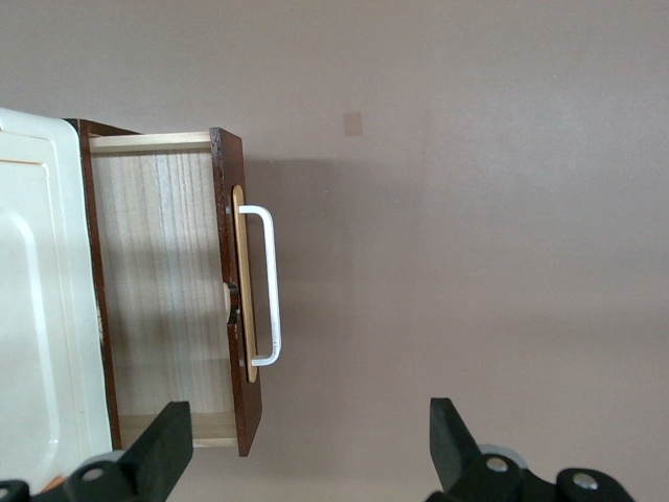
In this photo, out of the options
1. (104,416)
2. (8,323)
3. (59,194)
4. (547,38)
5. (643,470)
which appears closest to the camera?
(8,323)

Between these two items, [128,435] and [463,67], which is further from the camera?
[463,67]

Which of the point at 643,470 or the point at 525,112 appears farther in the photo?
the point at 643,470

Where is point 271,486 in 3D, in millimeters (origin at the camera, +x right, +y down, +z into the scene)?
(-105, 363, 636)

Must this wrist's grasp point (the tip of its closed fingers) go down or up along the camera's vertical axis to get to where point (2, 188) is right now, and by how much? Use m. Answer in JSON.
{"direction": "up", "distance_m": 0.100}

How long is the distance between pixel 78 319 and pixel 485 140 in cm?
49.1

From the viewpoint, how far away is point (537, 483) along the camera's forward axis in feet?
0.336

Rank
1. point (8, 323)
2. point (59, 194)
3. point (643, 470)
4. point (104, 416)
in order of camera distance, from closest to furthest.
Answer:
point (8, 323) → point (59, 194) → point (104, 416) → point (643, 470)

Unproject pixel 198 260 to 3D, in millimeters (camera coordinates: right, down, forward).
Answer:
(-143, 4, 416)

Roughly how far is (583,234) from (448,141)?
0.716ft

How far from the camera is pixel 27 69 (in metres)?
0.532

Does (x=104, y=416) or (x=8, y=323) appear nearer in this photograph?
(x=8, y=323)

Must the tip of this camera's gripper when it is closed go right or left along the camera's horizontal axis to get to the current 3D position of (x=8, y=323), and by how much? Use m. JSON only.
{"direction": "left", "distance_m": 0.220}

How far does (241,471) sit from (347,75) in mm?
601

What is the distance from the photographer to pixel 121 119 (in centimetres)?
53.8

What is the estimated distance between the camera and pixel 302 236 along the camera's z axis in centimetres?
55.5

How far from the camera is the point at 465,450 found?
0.368 feet

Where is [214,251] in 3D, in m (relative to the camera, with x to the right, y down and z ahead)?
(-0.125, -0.005, 0.414)

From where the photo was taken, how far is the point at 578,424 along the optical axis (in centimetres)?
58.6

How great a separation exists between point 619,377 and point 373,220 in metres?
0.413

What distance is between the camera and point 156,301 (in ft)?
1.388

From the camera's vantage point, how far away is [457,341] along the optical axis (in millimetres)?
572

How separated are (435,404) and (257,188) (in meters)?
0.453

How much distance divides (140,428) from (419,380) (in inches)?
14.35

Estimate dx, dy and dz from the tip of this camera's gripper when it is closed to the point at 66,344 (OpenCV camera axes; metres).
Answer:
(-0.214, 0.021, 0.172)

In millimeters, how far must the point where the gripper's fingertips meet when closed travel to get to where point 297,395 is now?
468

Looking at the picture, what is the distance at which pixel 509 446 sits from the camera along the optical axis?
1.964 ft
